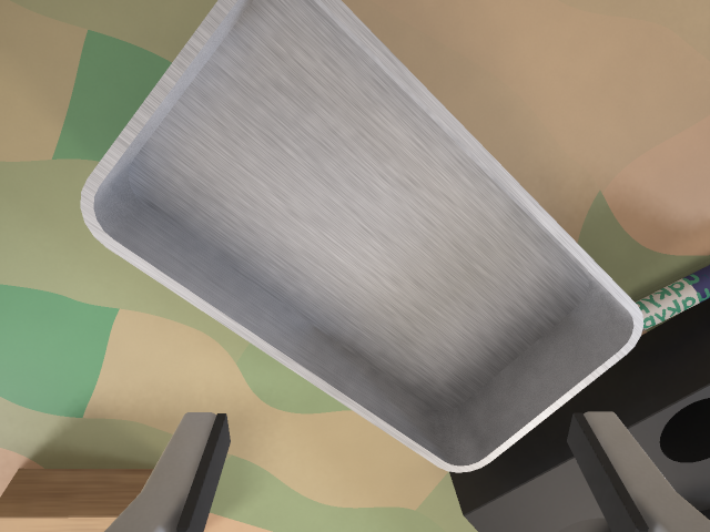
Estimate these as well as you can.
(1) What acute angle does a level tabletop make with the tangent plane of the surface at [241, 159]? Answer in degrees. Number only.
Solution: 0
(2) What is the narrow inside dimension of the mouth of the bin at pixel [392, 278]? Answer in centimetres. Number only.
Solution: 10.1
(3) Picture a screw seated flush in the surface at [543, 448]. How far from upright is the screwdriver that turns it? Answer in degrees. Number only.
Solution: 90
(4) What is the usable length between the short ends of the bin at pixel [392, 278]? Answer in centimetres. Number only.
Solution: 19.2
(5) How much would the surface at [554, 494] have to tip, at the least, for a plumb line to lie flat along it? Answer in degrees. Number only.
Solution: 90
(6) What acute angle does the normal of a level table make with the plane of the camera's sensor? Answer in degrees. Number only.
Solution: 64
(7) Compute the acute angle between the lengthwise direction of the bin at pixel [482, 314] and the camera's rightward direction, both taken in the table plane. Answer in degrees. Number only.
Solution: 43
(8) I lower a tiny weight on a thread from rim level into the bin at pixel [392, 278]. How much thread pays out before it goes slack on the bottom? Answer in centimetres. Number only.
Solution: 3.7
